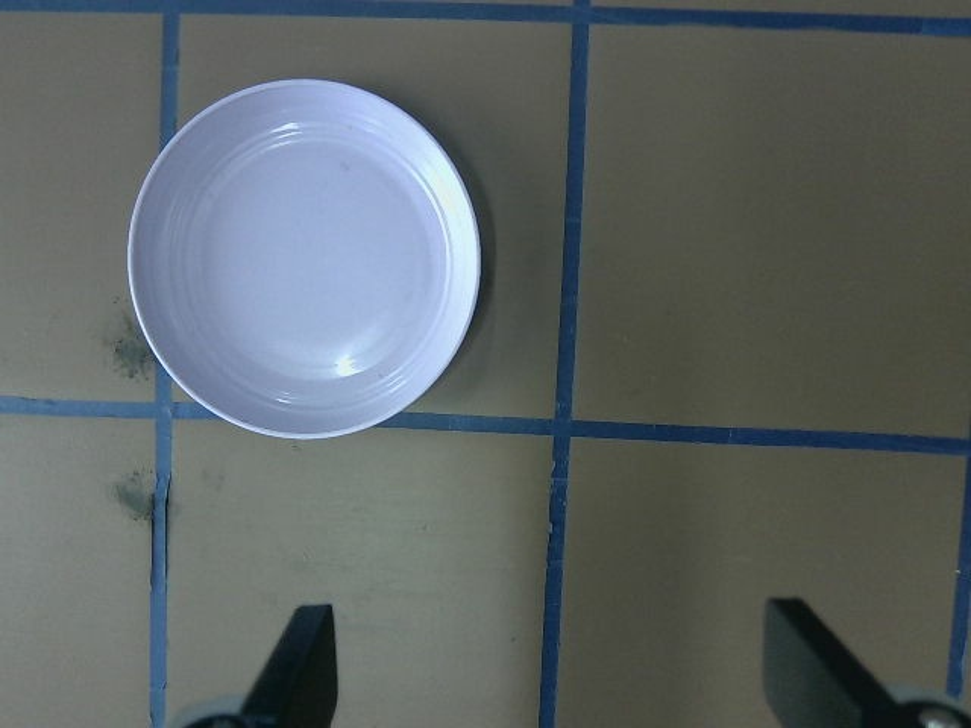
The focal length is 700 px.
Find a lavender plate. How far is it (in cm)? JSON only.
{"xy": [305, 258], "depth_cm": 41.5}
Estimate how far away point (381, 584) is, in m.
0.426
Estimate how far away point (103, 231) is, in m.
0.422
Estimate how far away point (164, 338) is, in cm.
40.2
